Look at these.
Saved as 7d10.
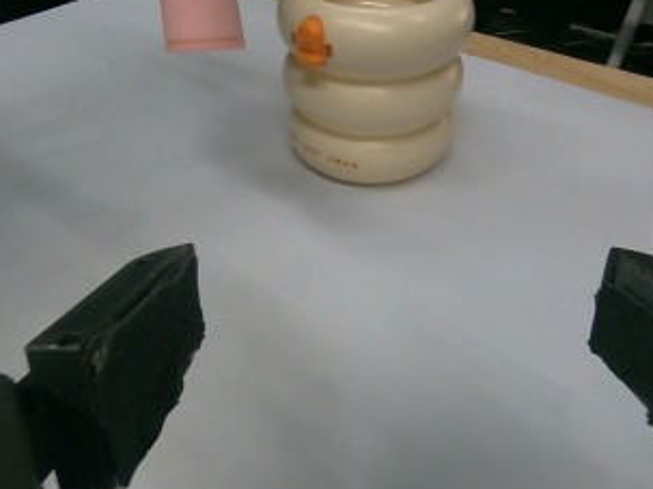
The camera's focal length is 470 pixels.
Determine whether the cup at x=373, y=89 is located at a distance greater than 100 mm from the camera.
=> yes
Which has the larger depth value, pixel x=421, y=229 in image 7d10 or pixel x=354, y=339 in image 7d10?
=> pixel x=421, y=229 in image 7d10
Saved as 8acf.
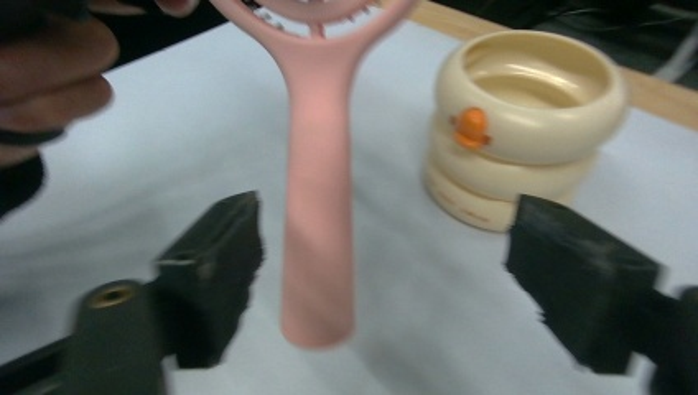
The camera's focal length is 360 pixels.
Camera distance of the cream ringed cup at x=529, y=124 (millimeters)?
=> 174
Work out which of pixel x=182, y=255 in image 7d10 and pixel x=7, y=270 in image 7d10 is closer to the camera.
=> pixel x=182, y=255 in image 7d10
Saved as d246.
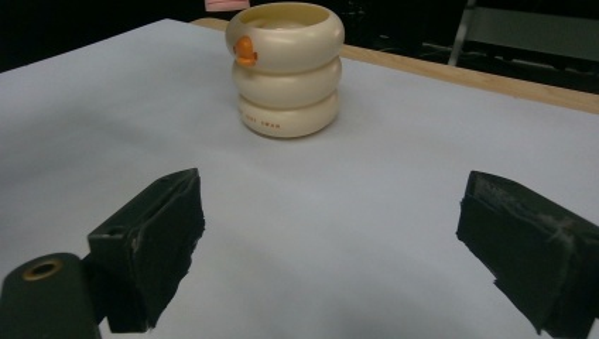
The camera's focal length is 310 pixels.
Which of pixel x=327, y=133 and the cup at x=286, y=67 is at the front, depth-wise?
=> cup at x=286, y=67
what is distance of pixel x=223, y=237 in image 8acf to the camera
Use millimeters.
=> 72
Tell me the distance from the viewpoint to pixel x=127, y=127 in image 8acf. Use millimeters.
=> 345
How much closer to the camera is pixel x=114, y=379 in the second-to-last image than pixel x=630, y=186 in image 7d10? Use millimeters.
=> 222
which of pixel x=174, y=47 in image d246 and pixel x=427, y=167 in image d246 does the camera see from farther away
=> pixel x=174, y=47 in image d246
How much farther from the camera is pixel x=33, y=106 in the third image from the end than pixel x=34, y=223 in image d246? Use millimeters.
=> 129
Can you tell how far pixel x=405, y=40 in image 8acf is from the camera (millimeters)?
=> 410
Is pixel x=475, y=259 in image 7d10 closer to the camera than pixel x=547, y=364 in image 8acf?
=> no
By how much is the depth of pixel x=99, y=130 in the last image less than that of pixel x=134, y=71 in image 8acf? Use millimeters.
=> 98
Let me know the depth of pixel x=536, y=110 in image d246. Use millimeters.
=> 314
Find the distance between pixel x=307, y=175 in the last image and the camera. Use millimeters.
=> 253
